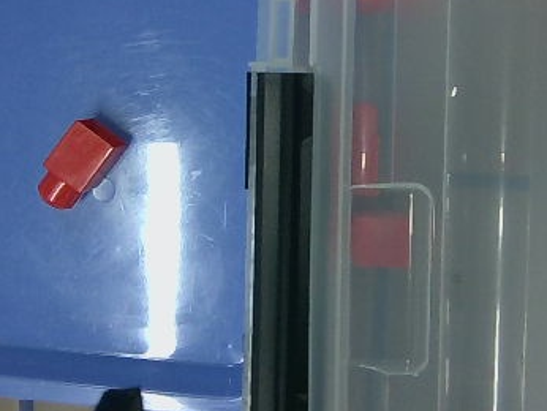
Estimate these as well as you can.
the red block major axis length (cm): 6.1
required jaw opening for the red block (cm): 3.5
